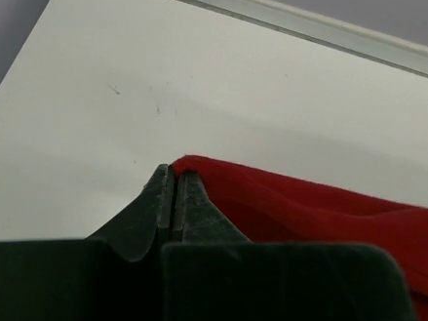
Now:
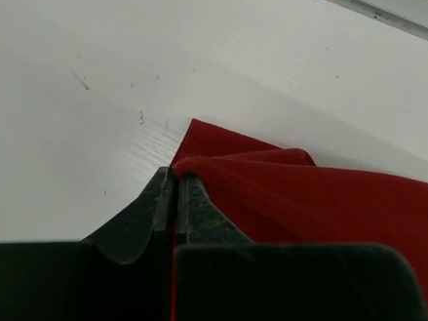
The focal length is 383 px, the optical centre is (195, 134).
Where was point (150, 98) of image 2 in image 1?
[164, 98]
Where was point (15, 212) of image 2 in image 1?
[67, 183]
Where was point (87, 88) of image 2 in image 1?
[118, 94]
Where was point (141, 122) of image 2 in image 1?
[159, 114]
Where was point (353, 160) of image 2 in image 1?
[305, 127]
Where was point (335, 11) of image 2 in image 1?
[282, 38]
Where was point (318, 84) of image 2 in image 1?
[276, 82]
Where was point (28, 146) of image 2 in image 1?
[76, 136]
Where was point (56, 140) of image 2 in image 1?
[97, 131]
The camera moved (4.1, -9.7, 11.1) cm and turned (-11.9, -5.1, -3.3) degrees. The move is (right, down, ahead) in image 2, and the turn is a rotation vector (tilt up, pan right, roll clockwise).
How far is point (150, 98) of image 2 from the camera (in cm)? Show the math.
Match in image 1: (164, 98)
Lens distortion: small
Without the rotation = (164, 98) rotated by (11.9, 5.1, 3.3) degrees = (202, 14)
Shift in y = 14 - 98 = -84 px
Pixels from centre = 14 - 134 = -120 px
Depth = (focal length · move down - pixels from centre · move ahead) / shift = (383 · (-9.7) - (-120) · 11.1) / (-84) = (-3715.1 - (-1332)) / (-84) = -2383.1 / (-84) = 28.4 cm
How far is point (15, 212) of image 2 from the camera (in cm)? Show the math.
Match in image 1: (67, 183)
Lens distortion: small
Without the rotation = (67, 183) rotated by (11.9, 5.1, 3.3) degrees = (104, 97)
Shift in y = 97 - 212 = -115 px
Pixels from centre = 97 - 134 = -37 px
Depth = (focal length · move down - pixels from centre · move ahead) / shift = (383 · (-9.7) - (-37) · 11.1) / (-115) = (-3715.1 - (-410.7)) / (-115) = -3304.4 / (-115) = 28.7 cm
